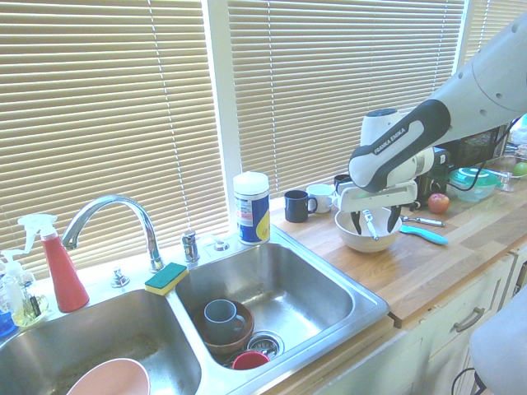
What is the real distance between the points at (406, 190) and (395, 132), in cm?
31.4
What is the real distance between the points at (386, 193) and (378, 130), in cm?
18.8
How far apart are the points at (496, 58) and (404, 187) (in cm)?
43.3
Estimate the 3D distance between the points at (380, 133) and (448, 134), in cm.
22.2
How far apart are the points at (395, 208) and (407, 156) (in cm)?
33.5
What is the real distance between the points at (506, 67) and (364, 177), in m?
0.285
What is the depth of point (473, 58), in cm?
45.6
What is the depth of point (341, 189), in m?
0.819
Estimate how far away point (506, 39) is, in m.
0.402
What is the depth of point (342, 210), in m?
0.838
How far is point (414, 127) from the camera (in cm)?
51.8
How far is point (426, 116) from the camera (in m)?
0.495
